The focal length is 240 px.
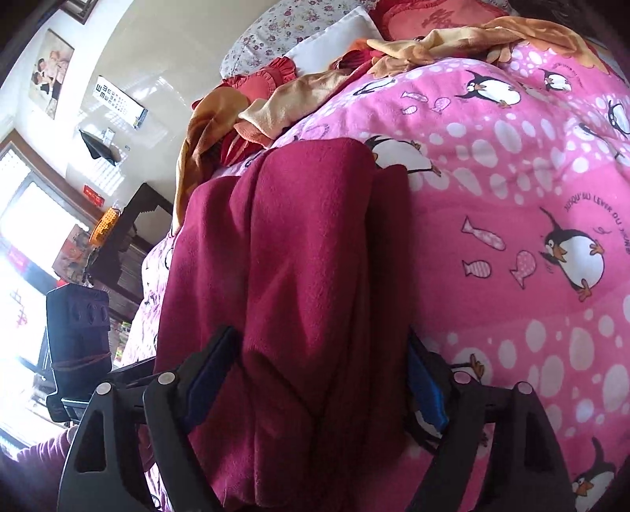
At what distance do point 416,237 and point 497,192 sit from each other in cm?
6.7

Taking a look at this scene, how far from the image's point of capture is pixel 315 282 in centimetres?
9.0

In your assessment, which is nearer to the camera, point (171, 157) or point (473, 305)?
point (473, 305)

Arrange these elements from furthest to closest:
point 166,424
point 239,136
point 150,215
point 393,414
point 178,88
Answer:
point 150,215, point 178,88, point 239,136, point 393,414, point 166,424

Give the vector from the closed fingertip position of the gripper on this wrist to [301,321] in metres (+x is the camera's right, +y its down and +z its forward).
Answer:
(-0.007, -0.015, -0.039)

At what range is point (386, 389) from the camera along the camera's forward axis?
0.089m

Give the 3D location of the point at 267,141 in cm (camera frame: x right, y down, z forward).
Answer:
(-6.6, -16.7, 29.4)

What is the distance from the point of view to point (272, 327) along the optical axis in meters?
0.091

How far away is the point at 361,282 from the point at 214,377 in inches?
2.77

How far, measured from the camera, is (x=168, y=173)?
1.420m

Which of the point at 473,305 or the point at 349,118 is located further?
the point at 349,118

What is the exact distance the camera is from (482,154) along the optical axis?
11.5 cm

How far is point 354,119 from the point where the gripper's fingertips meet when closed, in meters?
0.167

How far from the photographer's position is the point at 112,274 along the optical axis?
3.692 ft

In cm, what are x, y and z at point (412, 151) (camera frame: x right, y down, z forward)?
(5.9, -6.9, 12.9)

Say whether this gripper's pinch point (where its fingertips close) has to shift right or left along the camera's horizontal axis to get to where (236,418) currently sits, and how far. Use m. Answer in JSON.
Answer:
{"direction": "left", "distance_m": 0.040}

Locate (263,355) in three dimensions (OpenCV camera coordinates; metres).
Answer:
(-0.021, 0.036, 0.090)

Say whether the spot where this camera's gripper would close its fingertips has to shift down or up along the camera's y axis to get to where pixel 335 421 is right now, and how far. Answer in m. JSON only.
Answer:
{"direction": "down", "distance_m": 0.026}

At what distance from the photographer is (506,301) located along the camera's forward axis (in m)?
0.083

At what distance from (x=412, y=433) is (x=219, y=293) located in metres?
0.120

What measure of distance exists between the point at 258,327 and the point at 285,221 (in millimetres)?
48

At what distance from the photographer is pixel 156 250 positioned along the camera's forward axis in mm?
464

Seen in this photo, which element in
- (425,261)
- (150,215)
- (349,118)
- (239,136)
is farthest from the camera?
(150,215)

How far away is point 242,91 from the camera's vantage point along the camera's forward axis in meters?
0.593

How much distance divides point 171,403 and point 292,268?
0.070 metres

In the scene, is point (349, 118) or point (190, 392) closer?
point (190, 392)
